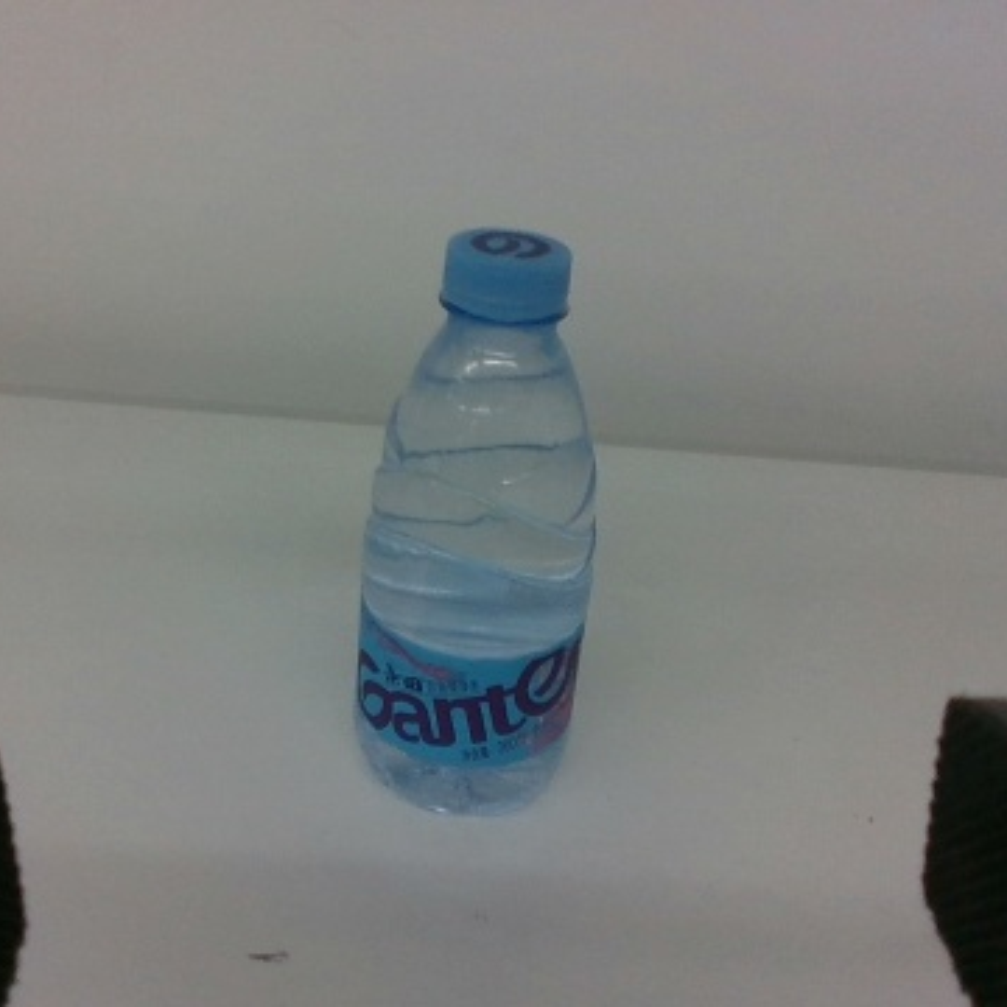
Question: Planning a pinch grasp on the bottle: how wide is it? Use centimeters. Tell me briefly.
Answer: 6.0 centimeters, roughly.

